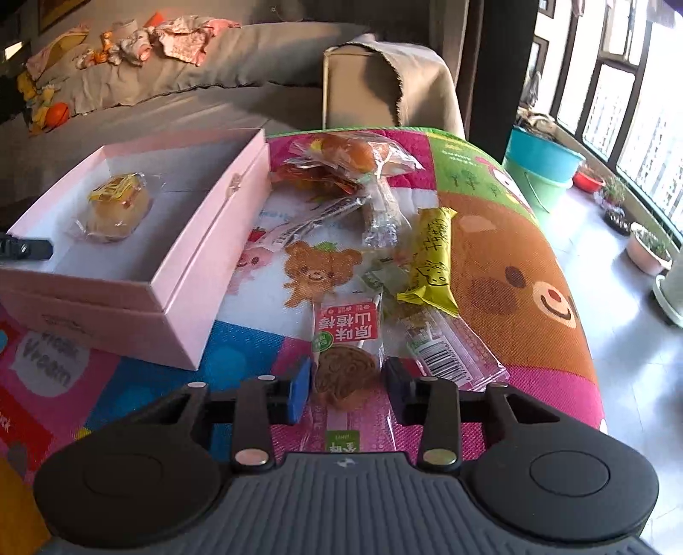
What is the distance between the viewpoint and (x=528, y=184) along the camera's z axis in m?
1.06

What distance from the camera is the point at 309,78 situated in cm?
100.5

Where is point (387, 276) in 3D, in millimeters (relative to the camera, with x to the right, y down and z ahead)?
(28, -8, 213)

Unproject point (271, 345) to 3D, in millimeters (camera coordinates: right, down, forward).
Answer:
(-43, 33, 179)

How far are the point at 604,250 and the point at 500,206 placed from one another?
155.8cm

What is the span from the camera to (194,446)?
0.06m

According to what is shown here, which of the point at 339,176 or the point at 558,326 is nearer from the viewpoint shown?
the point at 558,326

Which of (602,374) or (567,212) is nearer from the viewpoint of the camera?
(602,374)

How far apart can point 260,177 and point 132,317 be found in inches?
6.60

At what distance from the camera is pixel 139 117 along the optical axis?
78.0 cm

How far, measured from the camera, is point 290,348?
7.02 inches

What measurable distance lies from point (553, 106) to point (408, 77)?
132.95 inches

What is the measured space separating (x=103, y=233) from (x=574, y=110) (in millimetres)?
3673

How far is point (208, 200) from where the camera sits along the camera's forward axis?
16.2 cm

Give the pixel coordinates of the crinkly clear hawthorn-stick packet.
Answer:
[347,363]

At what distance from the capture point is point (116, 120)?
2.630ft

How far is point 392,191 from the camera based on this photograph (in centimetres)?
30.6

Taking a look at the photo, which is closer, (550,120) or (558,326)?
(558,326)
